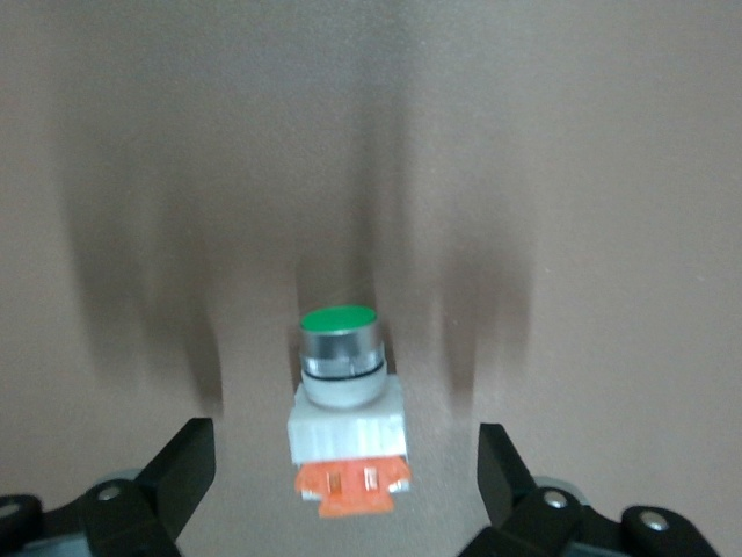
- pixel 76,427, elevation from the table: 0.0 in.
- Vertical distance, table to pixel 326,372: 0.9 in.
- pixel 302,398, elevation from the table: 0.7 in.
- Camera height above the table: 6.0 in.
